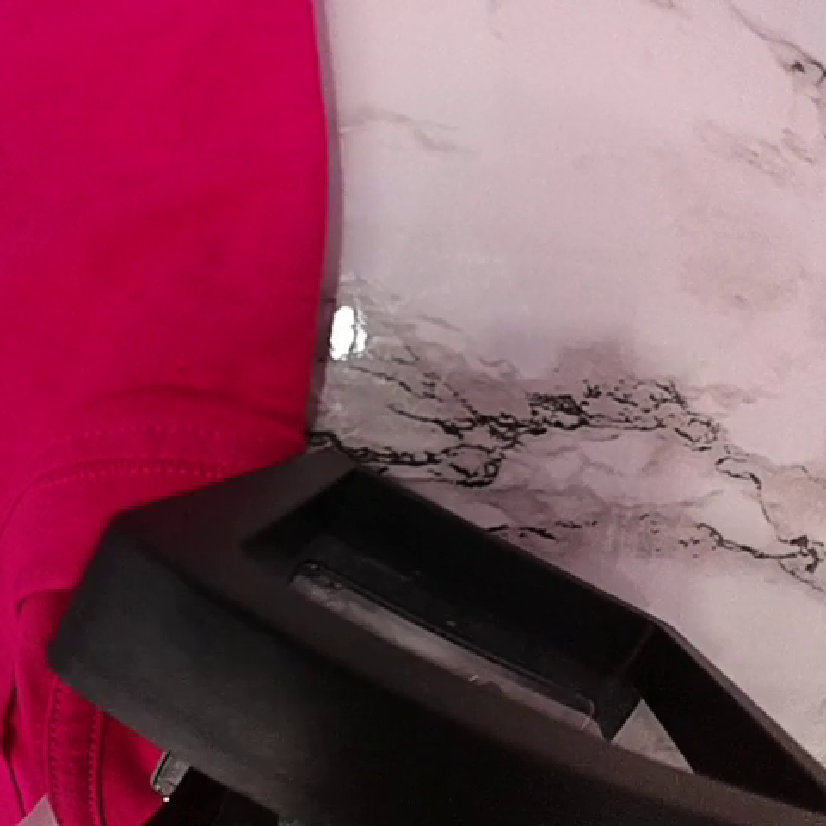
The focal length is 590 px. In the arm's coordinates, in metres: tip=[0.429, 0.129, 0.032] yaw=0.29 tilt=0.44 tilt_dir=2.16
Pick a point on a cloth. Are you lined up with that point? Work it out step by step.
Cloth: at (69, 197)
Spot straight below the gripper: (374, 700)
Offset right in the picture ≈ -0.058 m
Offset up in the picture ≈ 0.097 m
Picture right, in the arm's axes = (cos(yaw), sin(yaw)) = (cos(0.29), sin(0.29)) = (0.958, 0.286)
Picture up, in the arm's axes = (-sin(yaw), cos(yaw)) = (-0.286, 0.958)
Move = offset right × picture right + offset up × picture up = -0.058 × (0.958, 0.286) + 0.097 × (-0.286, 0.958) = (-0.083, 0.076) m
New position = tip + move = (0.429, 0.129) + (-0.083, 0.076) = (0.346, 0.205) m
Distance to move = √((-0.083)² + 0.076²) = 0.113 m
Lined up (within 0.02 m)? 0.113 ≥ 0.02, so no
